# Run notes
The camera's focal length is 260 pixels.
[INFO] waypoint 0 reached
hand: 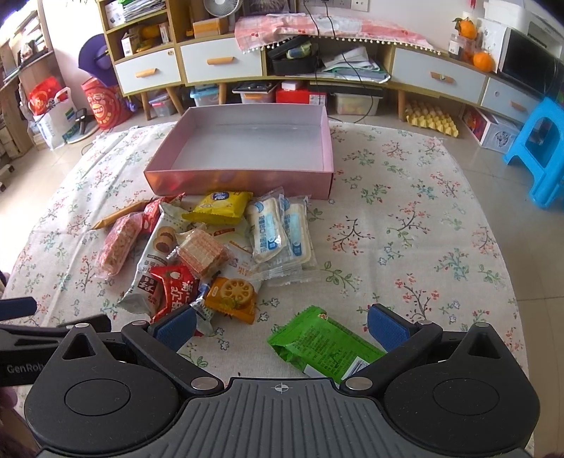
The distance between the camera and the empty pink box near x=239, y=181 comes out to 13 inches.
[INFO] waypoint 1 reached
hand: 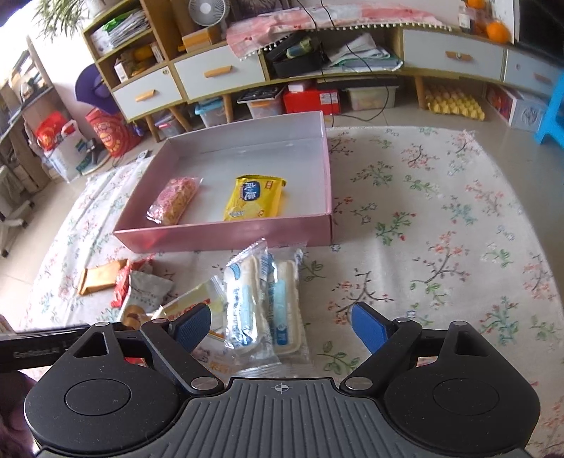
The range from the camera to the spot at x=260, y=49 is 32 inches.
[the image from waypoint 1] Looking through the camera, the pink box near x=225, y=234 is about 10 inches away.
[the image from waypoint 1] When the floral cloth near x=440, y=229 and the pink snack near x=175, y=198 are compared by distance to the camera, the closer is the floral cloth.
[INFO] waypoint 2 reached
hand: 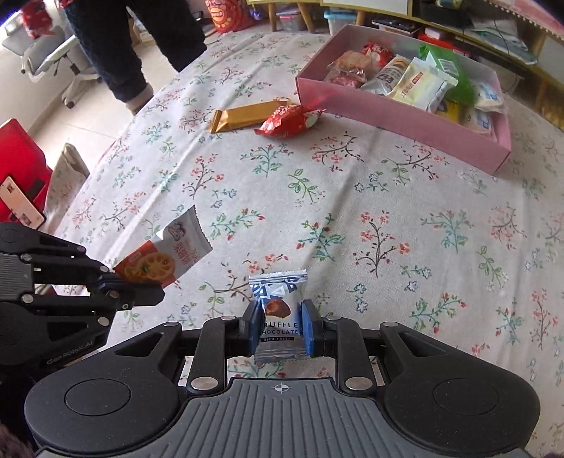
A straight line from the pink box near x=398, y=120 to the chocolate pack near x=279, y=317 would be 10 inches long.
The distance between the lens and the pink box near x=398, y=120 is 10 inches.
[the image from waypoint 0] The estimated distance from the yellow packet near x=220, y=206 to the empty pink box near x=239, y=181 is 2 inches.
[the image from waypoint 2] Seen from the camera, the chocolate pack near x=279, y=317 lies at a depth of 5 inches.
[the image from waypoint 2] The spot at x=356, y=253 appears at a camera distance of 9 inches.
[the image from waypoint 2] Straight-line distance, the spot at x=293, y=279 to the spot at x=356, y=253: 4 inches.
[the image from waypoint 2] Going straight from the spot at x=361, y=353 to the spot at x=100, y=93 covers 81 inches.
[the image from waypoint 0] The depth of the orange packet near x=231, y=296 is 9 inches.
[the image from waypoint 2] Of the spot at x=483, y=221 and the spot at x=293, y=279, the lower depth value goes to the spot at x=293, y=279.
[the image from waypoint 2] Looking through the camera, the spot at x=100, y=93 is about 50 inches away.
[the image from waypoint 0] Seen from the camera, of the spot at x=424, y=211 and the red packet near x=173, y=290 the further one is the spot at x=424, y=211.
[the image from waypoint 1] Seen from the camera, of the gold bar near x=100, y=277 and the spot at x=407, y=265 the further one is the gold bar near x=100, y=277.
